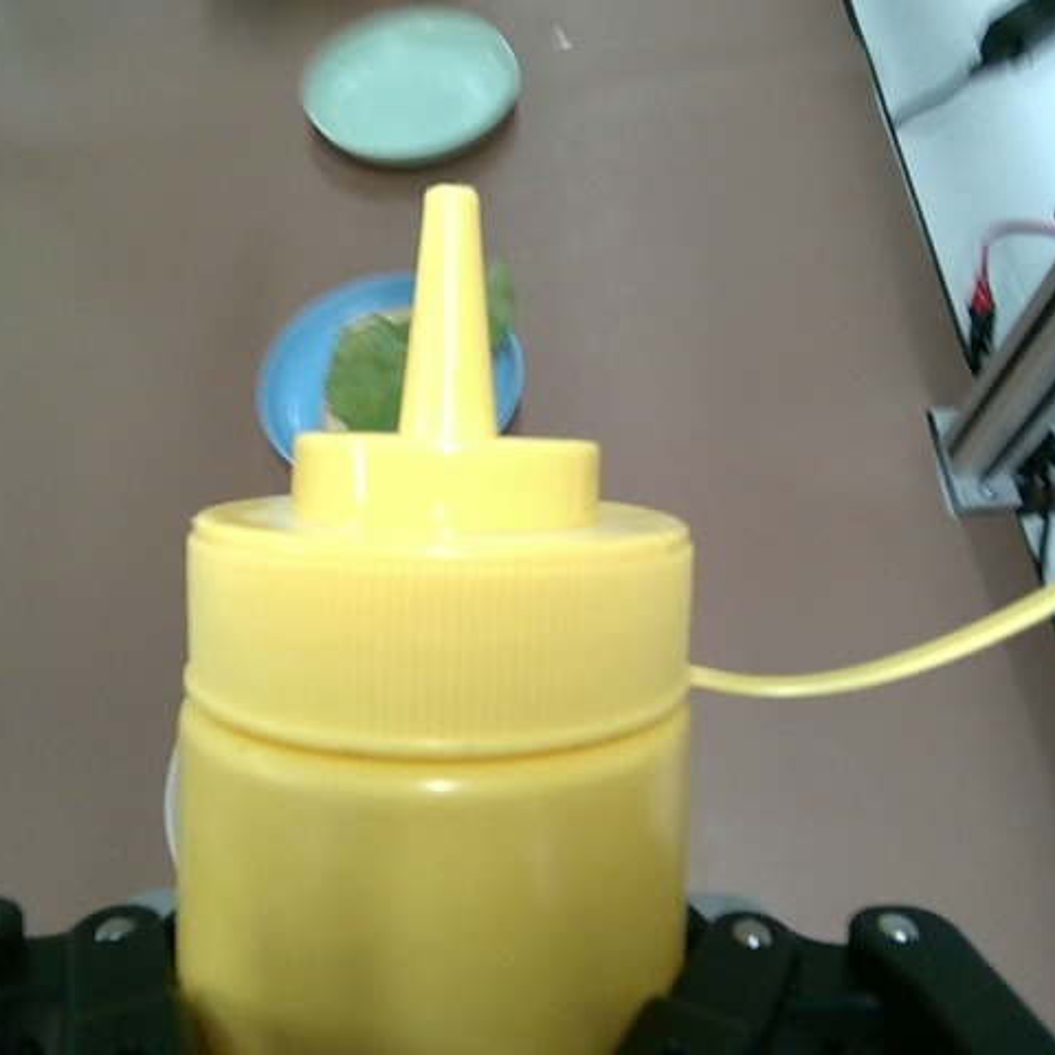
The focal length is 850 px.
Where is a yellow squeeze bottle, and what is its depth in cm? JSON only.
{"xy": [438, 724], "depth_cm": 7.8}
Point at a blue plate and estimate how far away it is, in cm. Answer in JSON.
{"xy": [302, 352], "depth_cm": 66.4}
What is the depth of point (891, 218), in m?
0.696
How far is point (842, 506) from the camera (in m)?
0.587
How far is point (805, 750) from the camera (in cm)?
51.8
